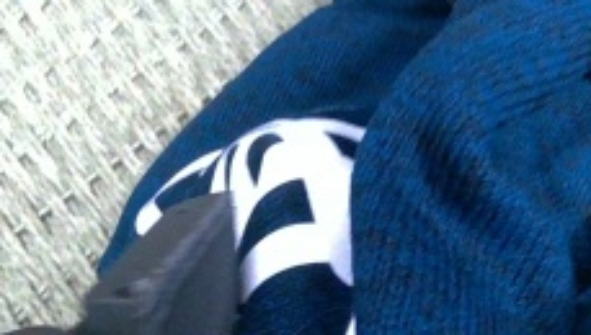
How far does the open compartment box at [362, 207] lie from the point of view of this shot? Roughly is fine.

not in view

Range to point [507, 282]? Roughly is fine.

8 cm

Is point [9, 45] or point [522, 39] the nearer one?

point [522, 39]

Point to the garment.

[499, 220]

